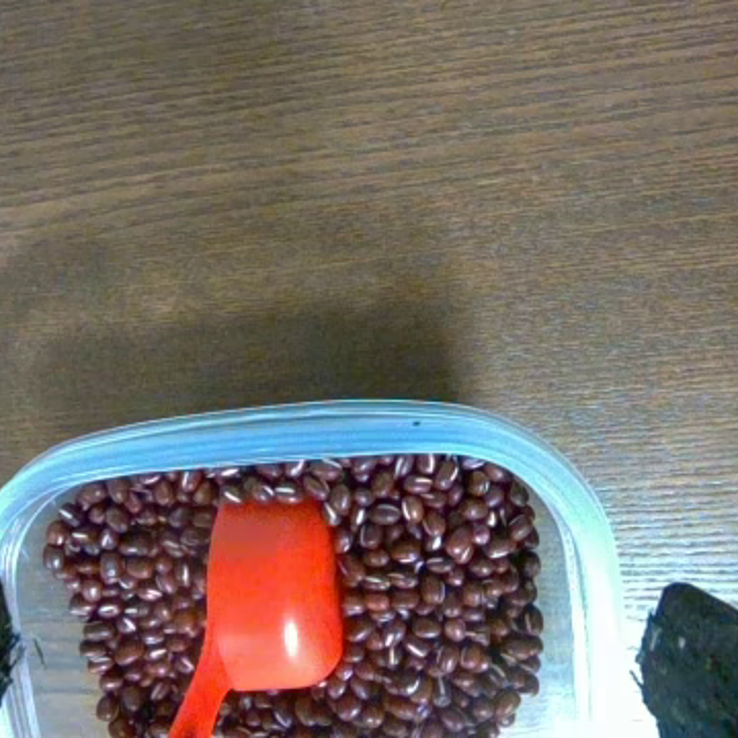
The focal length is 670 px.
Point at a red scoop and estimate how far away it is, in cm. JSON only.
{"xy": [275, 595], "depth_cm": 16.8}
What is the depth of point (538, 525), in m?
0.183
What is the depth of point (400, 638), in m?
0.179
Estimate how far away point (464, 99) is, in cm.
21.4
